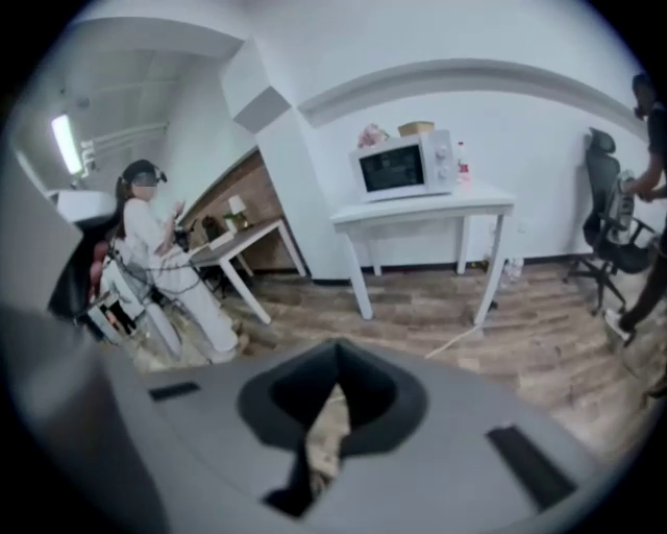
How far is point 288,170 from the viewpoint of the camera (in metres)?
1.05

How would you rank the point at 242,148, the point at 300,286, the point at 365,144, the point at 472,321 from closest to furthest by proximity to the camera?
the point at 365,144, the point at 472,321, the point at 242,148, the point at 300,286

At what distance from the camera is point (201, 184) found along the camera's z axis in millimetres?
1571

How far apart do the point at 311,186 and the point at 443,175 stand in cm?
86.1

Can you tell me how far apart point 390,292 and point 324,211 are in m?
0.84

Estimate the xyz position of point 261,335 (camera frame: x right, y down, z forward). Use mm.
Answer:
(-679, 653, 1257)

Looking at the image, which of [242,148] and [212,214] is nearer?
[242,148]

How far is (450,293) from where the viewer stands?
1008 millimetres

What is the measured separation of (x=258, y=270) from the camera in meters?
2.37

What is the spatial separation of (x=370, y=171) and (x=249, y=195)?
4.967ft

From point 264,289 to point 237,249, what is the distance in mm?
974

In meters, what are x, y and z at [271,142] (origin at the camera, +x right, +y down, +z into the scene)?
(-0.487, -0.907, 0.955)

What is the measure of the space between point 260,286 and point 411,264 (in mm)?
1920

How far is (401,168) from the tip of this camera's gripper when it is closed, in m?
0.70

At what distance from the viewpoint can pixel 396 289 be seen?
124.5cm

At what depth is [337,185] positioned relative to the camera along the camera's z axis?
1172 millimetres

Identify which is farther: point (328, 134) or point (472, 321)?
point (328, 134)

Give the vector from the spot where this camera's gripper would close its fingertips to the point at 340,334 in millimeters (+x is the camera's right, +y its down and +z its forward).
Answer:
(35, 456, 950)

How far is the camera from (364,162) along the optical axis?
0.63 m

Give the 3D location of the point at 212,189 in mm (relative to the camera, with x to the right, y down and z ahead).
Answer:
(-1717, -1018, 1708)

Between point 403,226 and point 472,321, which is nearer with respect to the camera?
point 472,321

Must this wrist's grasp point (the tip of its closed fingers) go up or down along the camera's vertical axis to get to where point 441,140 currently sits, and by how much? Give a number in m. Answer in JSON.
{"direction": "up", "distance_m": 0.499}

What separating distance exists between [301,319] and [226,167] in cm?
173.6

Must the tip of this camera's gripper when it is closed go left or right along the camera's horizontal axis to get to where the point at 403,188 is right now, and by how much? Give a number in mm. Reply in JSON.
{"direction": "right", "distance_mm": 301}

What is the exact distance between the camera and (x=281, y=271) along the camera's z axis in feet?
7.02

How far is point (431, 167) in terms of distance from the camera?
493 mm

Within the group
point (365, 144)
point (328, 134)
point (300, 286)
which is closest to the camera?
point (365, 144)
